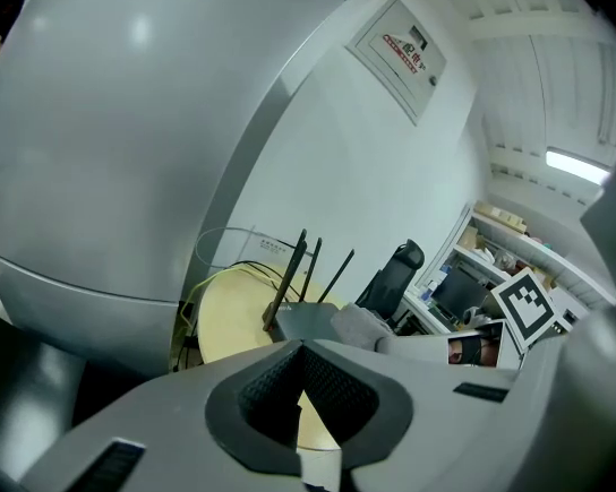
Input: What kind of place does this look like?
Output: An indoor office or lab
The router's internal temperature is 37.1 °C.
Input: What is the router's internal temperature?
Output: The router's internal temperature is 37.1 °C.
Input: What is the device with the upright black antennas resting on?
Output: A round, pale yellow table
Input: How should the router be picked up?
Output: Grip it by its body rather than its antennas, and take care not to pull on any cables.
Input: Depth of the router @ (305, 319) from the viewer?
Output: roughly 38.8 cm
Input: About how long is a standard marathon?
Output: About 42.2 kilometres
Input: What distance separates pixel (258, 295) from the camera?
Output: roughly 44.3 cm
